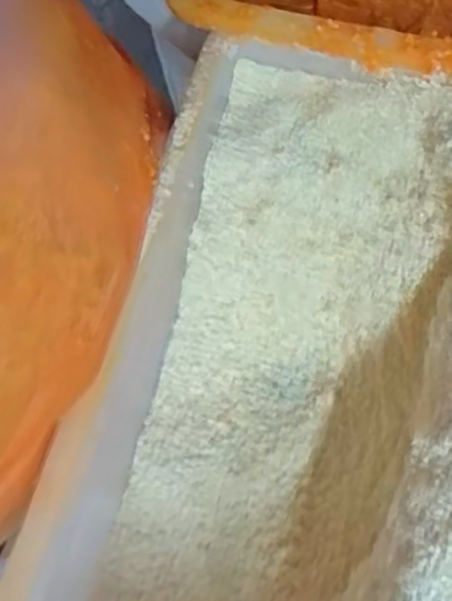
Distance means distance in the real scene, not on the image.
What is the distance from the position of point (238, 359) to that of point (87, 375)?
0.145 metres

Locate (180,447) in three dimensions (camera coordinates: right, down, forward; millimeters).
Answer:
(-28, 96, 521)

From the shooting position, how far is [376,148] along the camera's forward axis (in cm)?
49.1

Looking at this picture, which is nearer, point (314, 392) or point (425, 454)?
point (425, 454)

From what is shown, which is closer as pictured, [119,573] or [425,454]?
[425,454]

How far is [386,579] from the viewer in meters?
0.410

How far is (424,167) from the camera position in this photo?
1.571 ft

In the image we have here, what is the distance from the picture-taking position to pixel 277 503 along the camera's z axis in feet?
1.701

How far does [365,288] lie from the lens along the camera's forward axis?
510 mm

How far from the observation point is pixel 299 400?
0.542 metres

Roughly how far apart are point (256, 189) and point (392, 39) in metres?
0.146

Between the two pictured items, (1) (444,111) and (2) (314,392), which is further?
(2) (314,392)

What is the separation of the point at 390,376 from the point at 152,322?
0.560ft

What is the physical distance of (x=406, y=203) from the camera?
1.585 feet

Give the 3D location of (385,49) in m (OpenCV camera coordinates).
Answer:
(0.106, -0.168, 0.440)

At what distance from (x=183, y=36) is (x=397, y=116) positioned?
349 millimetres

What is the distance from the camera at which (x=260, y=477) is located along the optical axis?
20.60 inches

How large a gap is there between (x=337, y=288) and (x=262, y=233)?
0.227ft

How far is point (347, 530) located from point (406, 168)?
0.246 metres

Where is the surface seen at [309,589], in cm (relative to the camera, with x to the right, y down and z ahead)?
(5.6, 17.7, 48.5)

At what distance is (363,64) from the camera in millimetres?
455
